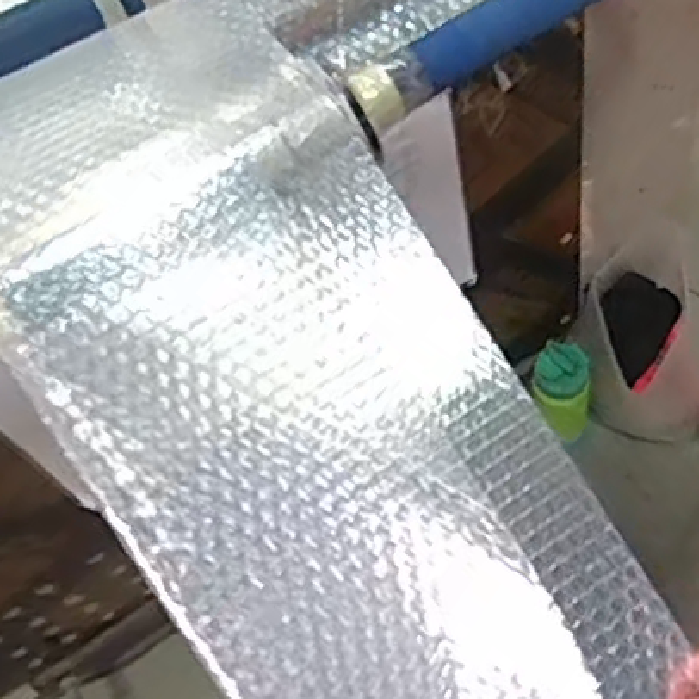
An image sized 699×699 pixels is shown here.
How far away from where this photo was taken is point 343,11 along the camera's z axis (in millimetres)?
743

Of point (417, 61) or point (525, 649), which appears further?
point (417, 61)

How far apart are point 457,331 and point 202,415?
5.76 inches

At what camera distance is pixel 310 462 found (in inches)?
20.70

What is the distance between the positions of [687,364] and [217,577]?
946 millimetres

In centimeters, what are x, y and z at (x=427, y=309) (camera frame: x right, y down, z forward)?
(4.6, -2.4, 54.8)

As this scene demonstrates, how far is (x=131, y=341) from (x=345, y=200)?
0.14 meters

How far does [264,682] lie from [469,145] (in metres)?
0.48

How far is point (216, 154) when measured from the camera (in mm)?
578

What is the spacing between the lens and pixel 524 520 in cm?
54.6

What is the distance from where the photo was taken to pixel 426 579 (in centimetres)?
50.6

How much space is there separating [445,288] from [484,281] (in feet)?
1.76

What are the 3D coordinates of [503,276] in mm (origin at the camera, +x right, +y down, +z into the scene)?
(176, -84, 1077)

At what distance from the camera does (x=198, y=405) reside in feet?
1.80

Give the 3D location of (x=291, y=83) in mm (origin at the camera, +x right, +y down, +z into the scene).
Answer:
(-34, -163, 592)

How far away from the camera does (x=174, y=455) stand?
21.36 inches

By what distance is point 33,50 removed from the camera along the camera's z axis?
0.68 metres

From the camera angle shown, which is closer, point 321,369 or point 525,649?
point 525,649

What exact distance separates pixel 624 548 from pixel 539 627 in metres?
0.08

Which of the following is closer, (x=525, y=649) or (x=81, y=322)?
(x=525, y=649)

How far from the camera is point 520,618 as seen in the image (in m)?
0.49
